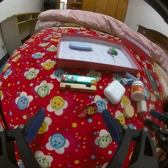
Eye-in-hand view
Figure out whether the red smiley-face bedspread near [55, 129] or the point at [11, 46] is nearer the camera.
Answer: the red smiley-face bedspread near [55, 129]
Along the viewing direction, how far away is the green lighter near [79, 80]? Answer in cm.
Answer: 17.1 cm
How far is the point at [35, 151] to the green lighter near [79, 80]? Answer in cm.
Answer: 16.9 cm
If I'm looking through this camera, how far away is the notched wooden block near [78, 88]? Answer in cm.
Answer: 16.0 cm
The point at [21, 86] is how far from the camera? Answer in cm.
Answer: 13.7 cm
